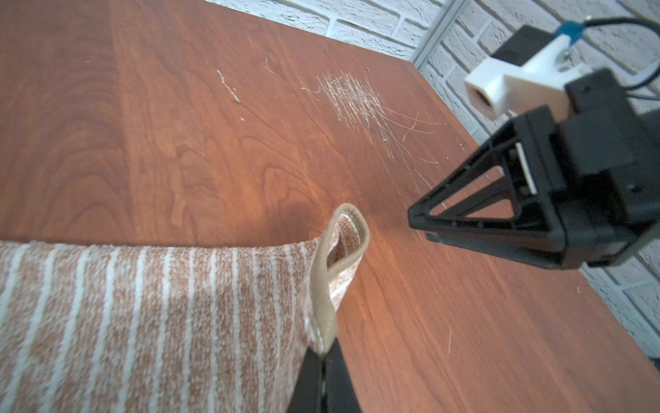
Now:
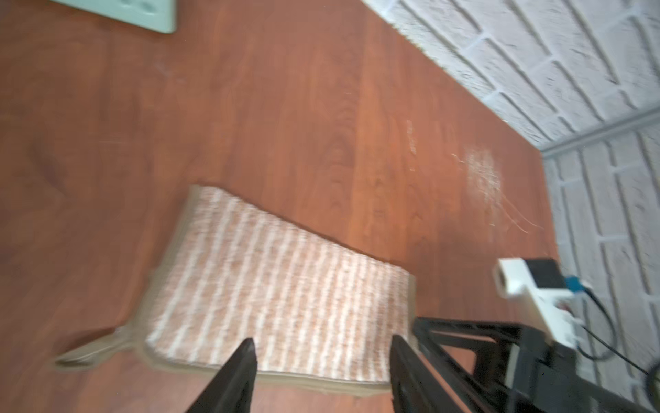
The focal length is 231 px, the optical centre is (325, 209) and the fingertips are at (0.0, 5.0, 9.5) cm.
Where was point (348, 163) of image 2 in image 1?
[110, 144]
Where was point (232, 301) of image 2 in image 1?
out of view
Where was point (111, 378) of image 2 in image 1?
out of view
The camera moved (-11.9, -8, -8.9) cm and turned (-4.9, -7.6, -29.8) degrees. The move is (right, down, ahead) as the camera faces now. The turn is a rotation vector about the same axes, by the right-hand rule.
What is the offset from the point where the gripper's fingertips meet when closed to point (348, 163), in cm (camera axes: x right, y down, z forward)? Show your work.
In image 1: (110, 144)
Lens distortion: small
With the camera's turn undone = (110, 144) rotated by (4.9, 7.6, 29.8) degrees = (212, 43)
Parallax in x = 212 - 348 = -136 px
Pixels from centre = 212 - 325 = -113 px
Depth = (focal length * move right - pixels from centre * move ahead) / parallax = (231 * (-11.9) - (-113) * (-8.9)) / (-136) = (-2748.9 - 1005.7) / (-136) = -3754.6 / (-136) = 27.6 cm
Right of the camera ≈ 2.7 cm
Down from the camera ≈ -5.2 cm
Offset = (right, down, depth) - fingertips = (2.7, -5.2, 27.6) - (0.0, 5.0, 9.5) = (2.7, -10.2, 18.1) cm
Between the fingers? no
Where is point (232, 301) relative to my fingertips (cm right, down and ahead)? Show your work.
In image 1: out of view, so can't triangulate
Depth by eye ≈ 18.6 cm
Right of the camera ≈ -7.5 cm
Down from the camera ≈ 6.9 cm
Offset = (right, down, depth) - fingertips = (-7.5, 6.9, 18.6) - (0.0, 5.0, 9.5) = (-7.5, 1.9, 9.1) cm
Between the fingers? no
